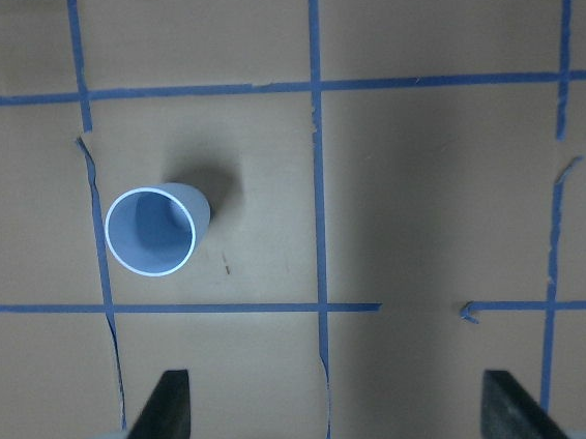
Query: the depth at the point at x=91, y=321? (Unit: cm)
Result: 53.2 cm.
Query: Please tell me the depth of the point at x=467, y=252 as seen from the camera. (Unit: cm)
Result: 46.7 cm.
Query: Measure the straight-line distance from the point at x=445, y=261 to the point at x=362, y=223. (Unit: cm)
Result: 9.0 cm.
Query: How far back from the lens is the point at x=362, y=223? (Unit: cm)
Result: 46.9 cm.
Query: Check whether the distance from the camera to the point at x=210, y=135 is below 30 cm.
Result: No.
